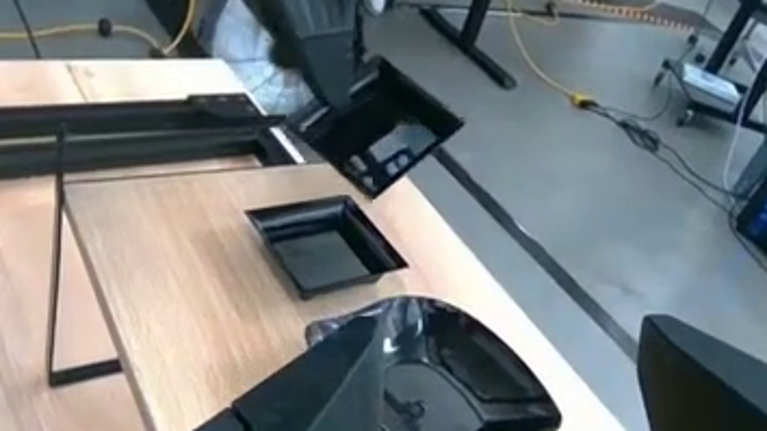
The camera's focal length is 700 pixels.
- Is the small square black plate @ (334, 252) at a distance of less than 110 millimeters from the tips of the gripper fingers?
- Nope.
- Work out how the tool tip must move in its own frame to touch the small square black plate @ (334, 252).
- 71 millimeters left; 83 millimeters down; 229 millimeters forward.
